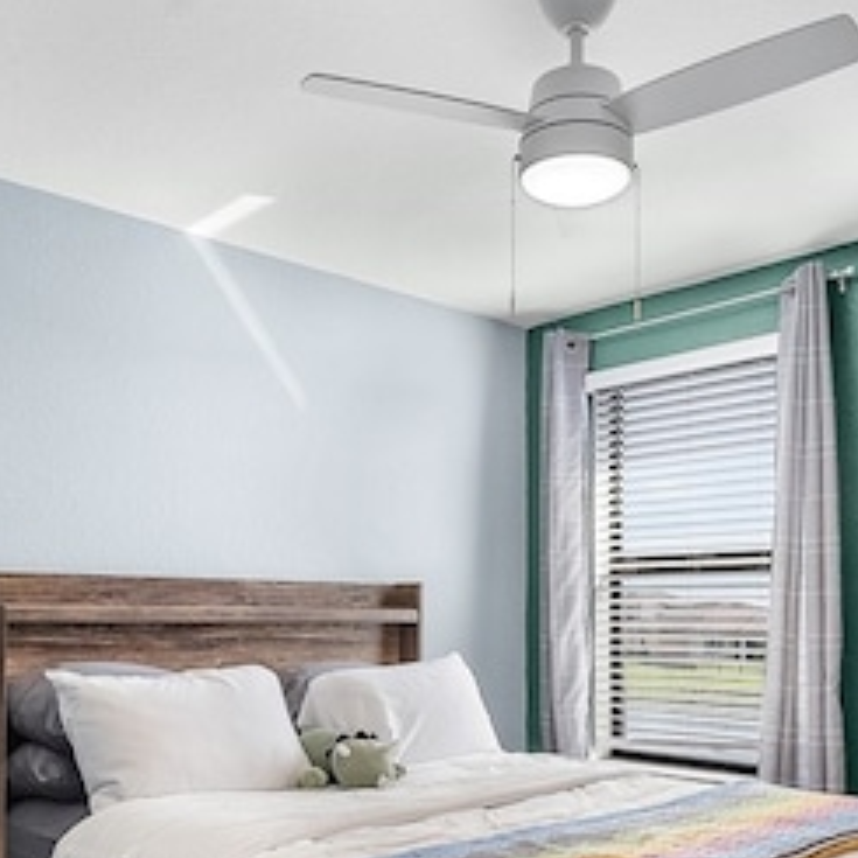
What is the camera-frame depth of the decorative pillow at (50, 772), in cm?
302.9
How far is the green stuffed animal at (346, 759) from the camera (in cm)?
306.5
